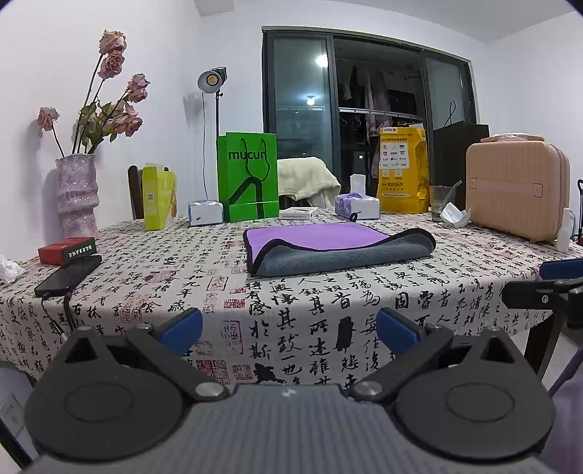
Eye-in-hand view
> Does the photo show a calligraphy-print cloth? (Y/N)
Y
> Tell me the distance between the camera and pixel [178, 53]. (in m) A rough figure will do.
Roughly 1.44 metres
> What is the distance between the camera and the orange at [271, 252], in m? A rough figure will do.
I don't see the orange anywhere in the frame.
> i need the depth for the pink case
(in m) A rough figure will do.
Roughly 0.47 metres
> How far is the green bag at [247, 177] from where the picture was taken, in m? A rough figure will do.
Roughly 0.79 metres
